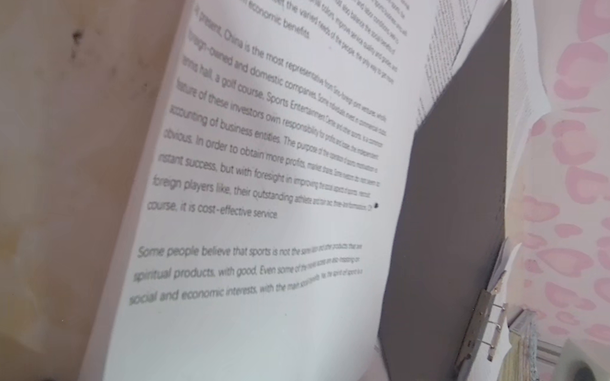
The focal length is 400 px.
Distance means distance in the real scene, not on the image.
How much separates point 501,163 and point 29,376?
0.48 m

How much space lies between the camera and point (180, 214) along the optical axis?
113mm

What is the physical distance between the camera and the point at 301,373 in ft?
0.60

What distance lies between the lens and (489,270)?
503 mm

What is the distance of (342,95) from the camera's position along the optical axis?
0.584 feet

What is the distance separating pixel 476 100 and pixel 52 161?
342 mm

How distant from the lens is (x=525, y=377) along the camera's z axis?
29.25 inches

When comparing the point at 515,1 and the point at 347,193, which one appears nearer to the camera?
the point at 347,193

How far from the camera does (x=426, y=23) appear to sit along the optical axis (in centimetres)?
24.7

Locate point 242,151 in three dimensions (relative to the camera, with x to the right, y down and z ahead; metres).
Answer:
(-0.022, -0.012, 0.130)

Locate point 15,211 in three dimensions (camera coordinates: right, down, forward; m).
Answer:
(-0.062, 0.004, 0.076)

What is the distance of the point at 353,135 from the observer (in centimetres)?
19.1

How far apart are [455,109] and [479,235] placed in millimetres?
170

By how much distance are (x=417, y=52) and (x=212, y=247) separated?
17.7cm

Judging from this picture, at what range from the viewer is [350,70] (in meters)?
0.18

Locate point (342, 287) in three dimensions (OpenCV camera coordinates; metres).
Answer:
(0.016, 0.045, 0.203)

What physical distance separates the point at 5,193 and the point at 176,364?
0.07 meters

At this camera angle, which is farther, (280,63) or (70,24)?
(280,63)

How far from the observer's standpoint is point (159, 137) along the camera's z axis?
103 millimetres

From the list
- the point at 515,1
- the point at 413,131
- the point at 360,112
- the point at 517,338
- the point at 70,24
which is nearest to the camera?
the point at 70,24

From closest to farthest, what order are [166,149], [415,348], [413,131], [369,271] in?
[166,149] < [369,271] < [413,131] < [415,348]

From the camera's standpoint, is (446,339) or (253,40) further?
(446,339)

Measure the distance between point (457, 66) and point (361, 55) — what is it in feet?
0.48
